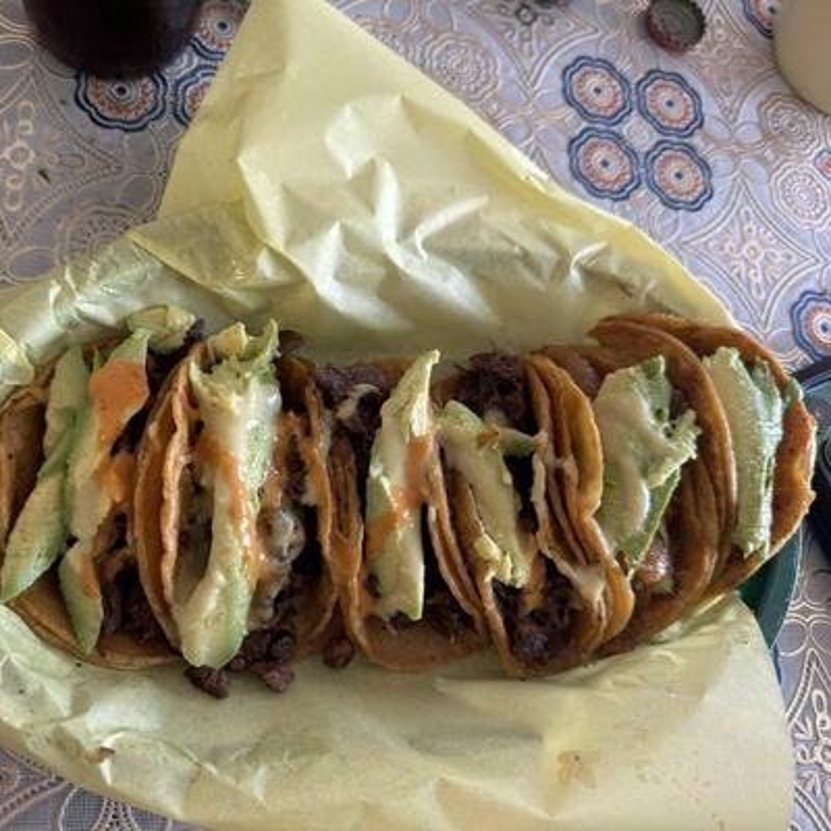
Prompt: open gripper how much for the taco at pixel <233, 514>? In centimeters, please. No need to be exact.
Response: 7 centimeters

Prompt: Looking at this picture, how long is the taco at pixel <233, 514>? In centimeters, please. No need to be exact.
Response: 14 centimeters

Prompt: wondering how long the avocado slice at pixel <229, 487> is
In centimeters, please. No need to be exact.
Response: 13 centimeters

